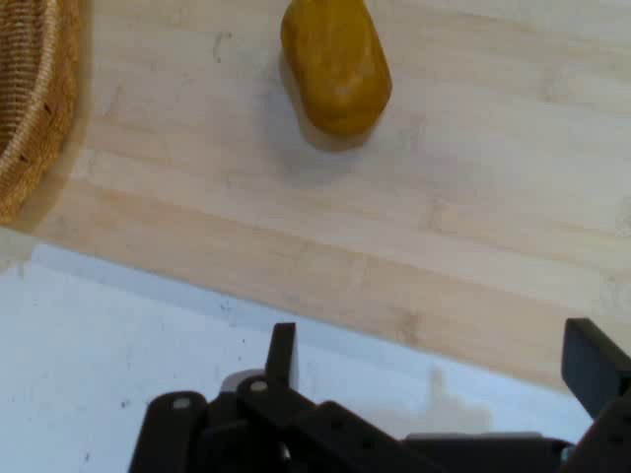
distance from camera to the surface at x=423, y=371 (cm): 36
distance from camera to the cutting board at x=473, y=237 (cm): 37
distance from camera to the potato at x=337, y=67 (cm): 34
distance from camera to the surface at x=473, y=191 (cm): 38
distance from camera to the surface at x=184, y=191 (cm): 40
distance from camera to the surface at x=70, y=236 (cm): 41
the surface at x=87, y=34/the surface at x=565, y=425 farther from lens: surface at x=87, y=34
